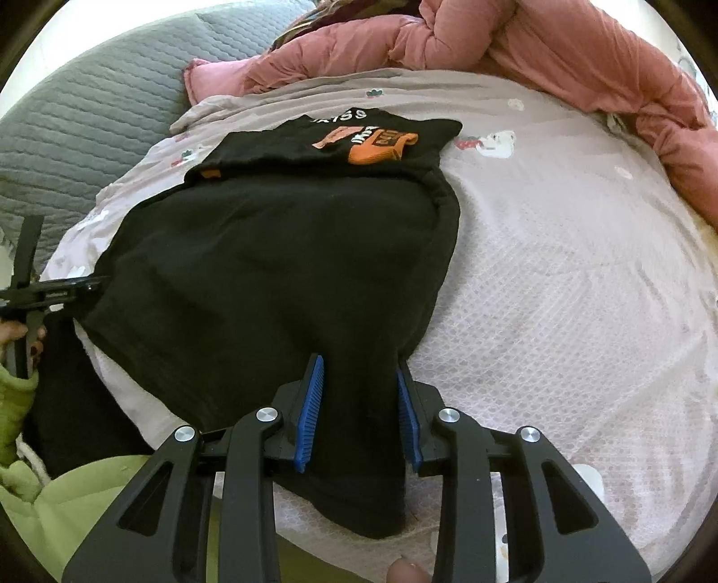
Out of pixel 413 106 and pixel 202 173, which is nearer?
pixel 202 173

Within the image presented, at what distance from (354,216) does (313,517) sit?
181 mm

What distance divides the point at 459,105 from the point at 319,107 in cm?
26.9

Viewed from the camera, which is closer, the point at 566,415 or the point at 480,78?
the point at 566,415

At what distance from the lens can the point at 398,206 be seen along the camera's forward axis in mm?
192

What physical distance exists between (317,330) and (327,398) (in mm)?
35

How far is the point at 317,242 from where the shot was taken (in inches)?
6.78

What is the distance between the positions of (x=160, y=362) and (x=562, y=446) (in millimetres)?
235

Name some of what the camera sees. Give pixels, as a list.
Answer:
- pink quilt [561,50]

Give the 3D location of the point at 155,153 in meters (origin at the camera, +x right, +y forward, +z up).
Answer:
(-0.564, 0.542, 0.398)

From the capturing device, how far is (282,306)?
0.147 m

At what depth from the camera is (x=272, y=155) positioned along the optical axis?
27.7cm

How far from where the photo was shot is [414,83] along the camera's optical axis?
460 millimetres

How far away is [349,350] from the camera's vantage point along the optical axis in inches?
4.92

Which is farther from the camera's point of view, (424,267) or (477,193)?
(477,193)

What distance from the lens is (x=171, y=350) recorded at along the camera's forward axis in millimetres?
147

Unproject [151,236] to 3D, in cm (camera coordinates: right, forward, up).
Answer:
(-22.3, 23.3, 6.4)

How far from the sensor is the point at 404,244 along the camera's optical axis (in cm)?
16.0
